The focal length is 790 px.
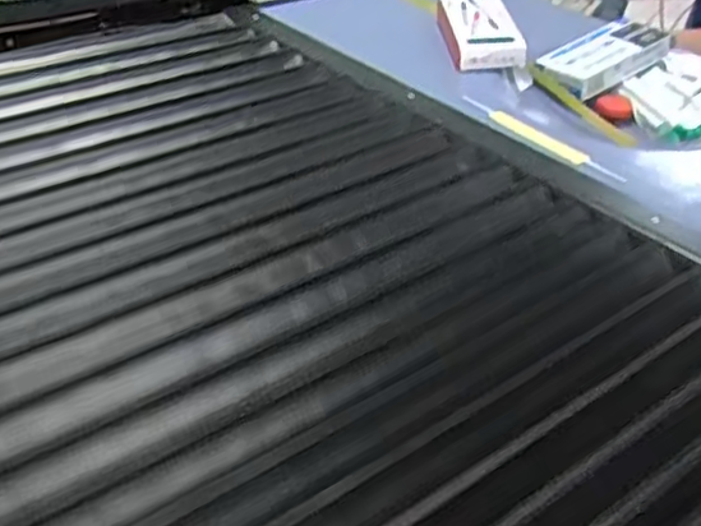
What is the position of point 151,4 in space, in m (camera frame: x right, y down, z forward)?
(-0.232, -0.301, 0.921)

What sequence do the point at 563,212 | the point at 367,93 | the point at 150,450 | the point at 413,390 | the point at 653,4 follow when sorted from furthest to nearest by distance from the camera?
the point at 653,4 → the point at 367,93 → the point at 563,212 → the point at 413,390 → the point at 150,450

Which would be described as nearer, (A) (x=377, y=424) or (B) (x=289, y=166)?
(A) (x=377, y=424)

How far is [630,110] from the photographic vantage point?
798 millimetres

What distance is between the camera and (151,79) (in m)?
0.807

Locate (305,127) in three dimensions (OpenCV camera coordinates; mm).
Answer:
(-40, -122, 710)

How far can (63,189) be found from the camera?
64.3 centimetres

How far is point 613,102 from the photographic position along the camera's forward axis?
0.819 metres

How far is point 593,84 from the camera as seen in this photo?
2.655ft

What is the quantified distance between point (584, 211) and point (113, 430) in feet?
1.261

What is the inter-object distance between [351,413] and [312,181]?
9.41 inches

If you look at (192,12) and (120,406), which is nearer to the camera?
(120,406)

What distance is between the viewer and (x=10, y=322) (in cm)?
48.7

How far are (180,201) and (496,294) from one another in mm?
259

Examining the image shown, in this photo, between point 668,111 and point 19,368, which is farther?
point 668,111

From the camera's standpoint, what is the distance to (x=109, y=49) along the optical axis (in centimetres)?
85.6

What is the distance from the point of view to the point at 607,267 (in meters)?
0.559

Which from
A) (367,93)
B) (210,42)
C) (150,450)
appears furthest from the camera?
(210,42)

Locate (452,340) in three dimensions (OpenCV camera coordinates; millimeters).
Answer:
(64, 48, 498)

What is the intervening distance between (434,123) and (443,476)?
1.259 feet

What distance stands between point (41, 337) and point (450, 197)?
1.053ft

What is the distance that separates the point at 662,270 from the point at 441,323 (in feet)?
0.547

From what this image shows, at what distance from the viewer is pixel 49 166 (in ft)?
2.200
